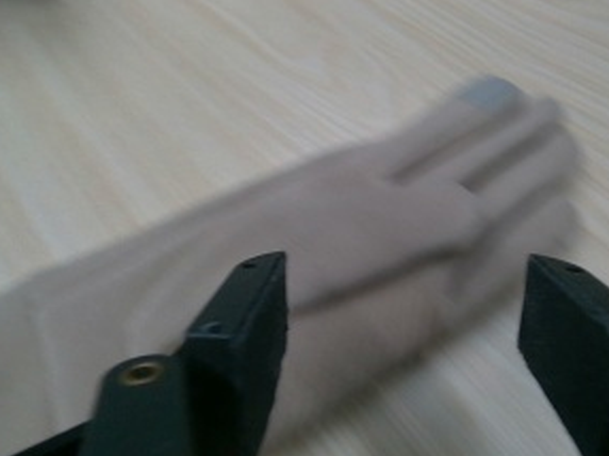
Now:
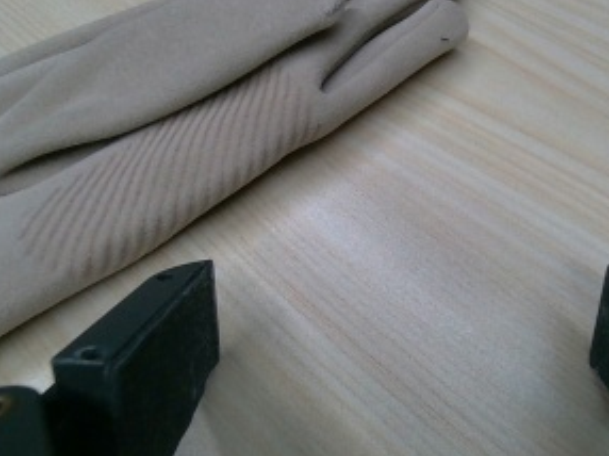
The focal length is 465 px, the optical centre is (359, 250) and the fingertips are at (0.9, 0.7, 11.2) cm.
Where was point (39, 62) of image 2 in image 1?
[195, 227]
